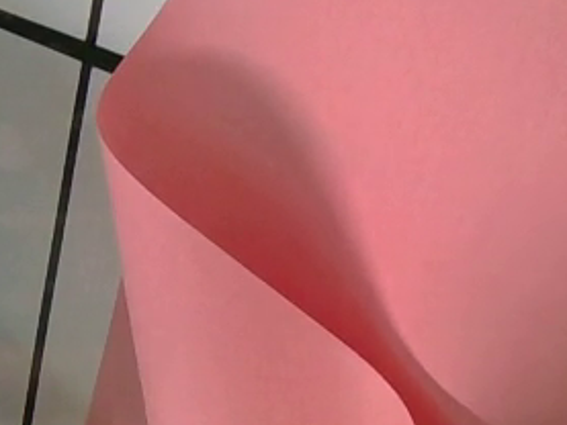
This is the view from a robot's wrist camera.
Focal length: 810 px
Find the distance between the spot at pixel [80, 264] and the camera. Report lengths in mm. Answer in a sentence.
The z-distance from the camera to the spot at pixel [80, 264] is 164mm.

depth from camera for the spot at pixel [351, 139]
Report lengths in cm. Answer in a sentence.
In camera coordinates, the spot at pixel [351, 139] has a depth of 10.8cm.

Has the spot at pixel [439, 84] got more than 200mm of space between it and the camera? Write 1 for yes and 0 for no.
0

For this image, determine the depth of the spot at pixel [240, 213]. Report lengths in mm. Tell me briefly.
The spot at pixel [240, 213] sits 123mm from the camera.

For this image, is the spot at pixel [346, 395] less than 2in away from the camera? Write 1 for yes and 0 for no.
0

